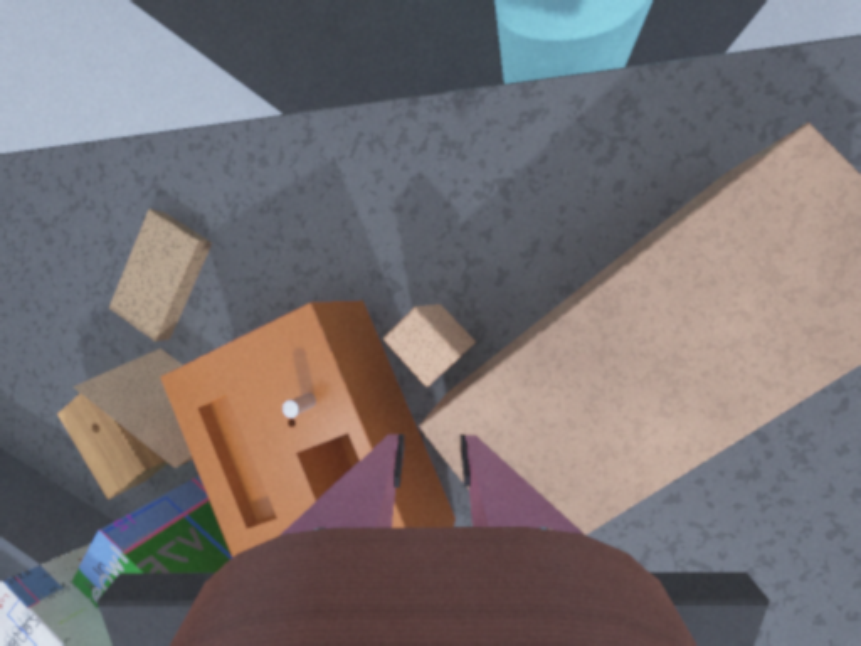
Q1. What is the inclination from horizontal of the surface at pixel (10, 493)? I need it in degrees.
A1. 90

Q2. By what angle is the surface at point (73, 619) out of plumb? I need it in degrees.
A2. 16

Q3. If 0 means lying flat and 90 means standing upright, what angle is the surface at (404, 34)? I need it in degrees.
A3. 90

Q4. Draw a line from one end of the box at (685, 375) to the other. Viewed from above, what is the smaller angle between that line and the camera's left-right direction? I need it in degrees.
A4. 40

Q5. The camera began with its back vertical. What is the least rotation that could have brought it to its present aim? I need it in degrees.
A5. 76

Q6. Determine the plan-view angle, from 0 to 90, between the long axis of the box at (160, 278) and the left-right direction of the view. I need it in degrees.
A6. 60

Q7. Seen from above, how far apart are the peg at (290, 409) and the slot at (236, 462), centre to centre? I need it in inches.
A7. 2

